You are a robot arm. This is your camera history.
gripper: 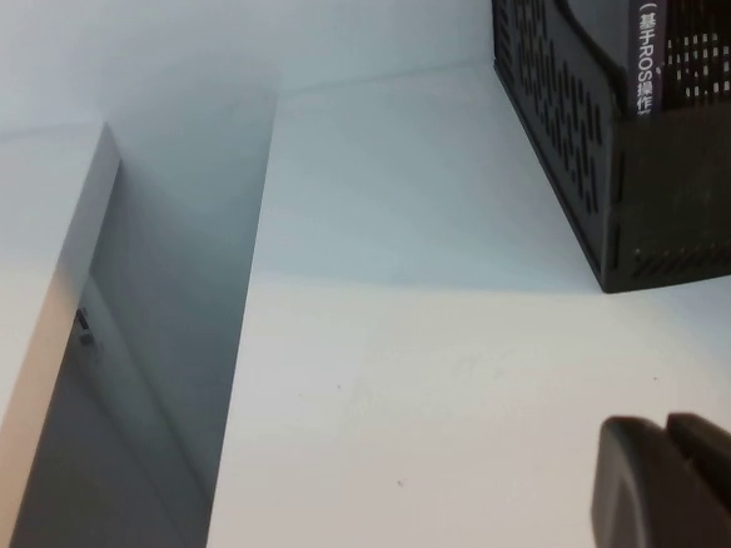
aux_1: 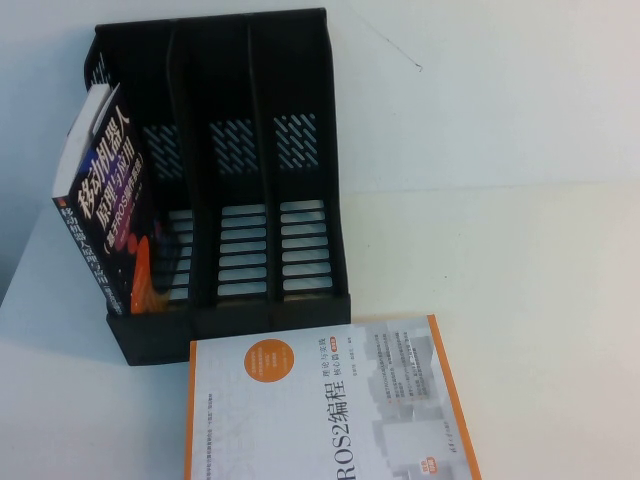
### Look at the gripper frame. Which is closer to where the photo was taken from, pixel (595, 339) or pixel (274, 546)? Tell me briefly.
Between pixel (274, 546) and pixel (595, 339), the nearer to the camera turns out to be pixel (274, 546).

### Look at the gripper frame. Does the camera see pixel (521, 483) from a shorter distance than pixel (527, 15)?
Yes

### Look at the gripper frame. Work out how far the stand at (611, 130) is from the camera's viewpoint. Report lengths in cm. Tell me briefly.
The distance from the camera to the stand at (611, 130) is 32.2 centimeters.

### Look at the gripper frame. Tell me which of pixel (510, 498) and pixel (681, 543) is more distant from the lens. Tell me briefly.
Ranking pixel (510, 498) and pixel (681, 543) by depth, the farther comes out as pixel (510, 498).

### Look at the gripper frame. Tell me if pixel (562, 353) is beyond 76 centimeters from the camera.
No

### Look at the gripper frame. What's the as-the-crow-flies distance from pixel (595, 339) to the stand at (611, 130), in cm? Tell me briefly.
The actual distance between pixel (595, 339) and the stand at (611, 130) is close to 9.7 centimeters.

